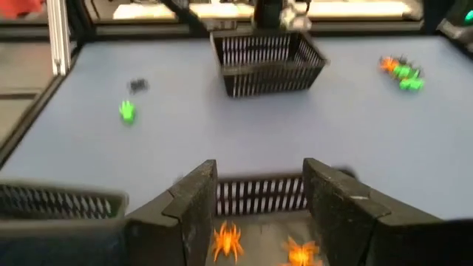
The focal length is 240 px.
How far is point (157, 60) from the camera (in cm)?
42.2
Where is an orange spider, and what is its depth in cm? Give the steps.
Position in the image: (225, 242)
Endpoints: (214, 241), (239, 241)
Span in pixels = 239 − 214 = 25 px
Actual span ≈ 2.2 cm
Distance from the camera = focal length × actual span ÷ span in pixels = 240 × 2.2 ÷ 25 = 21.1 cm
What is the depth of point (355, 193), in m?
0.071
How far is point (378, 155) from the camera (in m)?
0.290
